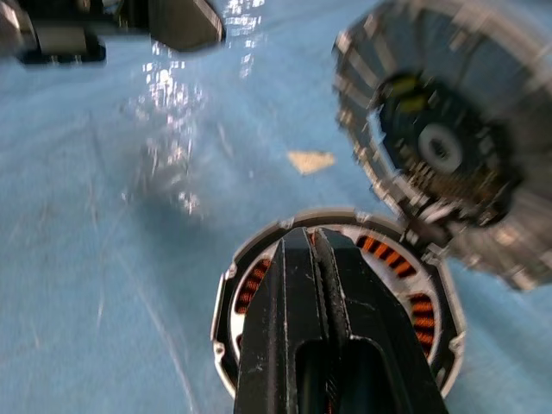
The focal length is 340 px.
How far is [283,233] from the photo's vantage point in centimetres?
14.4

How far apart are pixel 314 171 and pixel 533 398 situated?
15.6 cm

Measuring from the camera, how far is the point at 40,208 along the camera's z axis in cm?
25.9

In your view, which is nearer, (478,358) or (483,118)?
(483,118)

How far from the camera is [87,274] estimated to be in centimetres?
20.5

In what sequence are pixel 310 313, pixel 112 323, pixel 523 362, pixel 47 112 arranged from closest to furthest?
pixel 310 313 → pixel 523 362 → pixel 112 323 → pixel 47 112

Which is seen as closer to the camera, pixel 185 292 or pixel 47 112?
pixel 185 292

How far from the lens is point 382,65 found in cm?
10.2

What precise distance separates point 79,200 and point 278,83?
0.20 m

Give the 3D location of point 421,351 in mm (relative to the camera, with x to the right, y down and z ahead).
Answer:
(27, 25, 60)

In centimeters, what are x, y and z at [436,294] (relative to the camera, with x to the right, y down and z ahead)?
(5.9, 3.1, 12.2)

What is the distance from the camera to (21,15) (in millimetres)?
136

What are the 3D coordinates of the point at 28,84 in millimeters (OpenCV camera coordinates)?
(-319, -164, 439)

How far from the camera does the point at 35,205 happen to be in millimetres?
262

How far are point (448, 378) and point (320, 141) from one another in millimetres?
175

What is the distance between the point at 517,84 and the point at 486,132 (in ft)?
0.06

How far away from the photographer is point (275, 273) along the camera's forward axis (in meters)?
0.08

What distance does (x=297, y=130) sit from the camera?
261mm

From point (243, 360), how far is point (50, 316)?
0.18 meters

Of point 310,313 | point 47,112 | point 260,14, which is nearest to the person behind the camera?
point 310,313

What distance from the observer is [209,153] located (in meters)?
0.26

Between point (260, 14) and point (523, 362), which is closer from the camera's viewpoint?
point (523, 362)

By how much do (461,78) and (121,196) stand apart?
0.23 m
